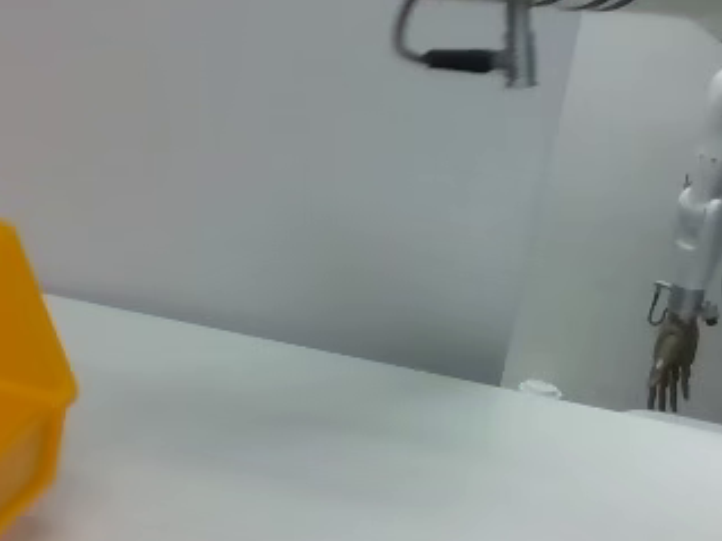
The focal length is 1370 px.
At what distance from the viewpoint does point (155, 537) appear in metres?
0.557

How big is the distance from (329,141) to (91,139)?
0.144m

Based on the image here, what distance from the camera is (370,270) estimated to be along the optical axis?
0.840 metres

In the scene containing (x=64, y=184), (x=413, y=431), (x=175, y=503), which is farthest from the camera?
(x=64, y=184)

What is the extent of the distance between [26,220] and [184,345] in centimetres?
13.4

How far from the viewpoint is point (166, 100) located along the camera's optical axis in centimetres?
81.6

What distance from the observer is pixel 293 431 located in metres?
0.694

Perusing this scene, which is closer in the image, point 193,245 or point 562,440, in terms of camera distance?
point 562,440

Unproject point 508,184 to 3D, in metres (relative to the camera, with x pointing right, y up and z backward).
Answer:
(0.086, 0.051, -0.823)

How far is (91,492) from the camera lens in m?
0.586

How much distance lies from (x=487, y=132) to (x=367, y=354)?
0.155m

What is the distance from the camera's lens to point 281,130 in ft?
2.688

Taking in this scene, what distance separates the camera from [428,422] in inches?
29.24

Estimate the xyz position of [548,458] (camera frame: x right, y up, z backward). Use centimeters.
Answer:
(9.6, -9.7, -72.2)

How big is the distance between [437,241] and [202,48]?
181 millimetres

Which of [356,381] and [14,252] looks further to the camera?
[356,381]

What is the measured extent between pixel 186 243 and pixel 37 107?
0.122 meters

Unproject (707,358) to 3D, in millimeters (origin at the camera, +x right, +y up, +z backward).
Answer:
(636, -163, -2618)

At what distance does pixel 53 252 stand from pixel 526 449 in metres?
0.316

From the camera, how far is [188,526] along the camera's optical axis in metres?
0.572

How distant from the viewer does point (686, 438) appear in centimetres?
79.2

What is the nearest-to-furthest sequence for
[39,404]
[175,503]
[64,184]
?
[39,404] → [175,503] → [64,184]

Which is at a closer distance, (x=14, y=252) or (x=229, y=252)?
(x=14, y=252)
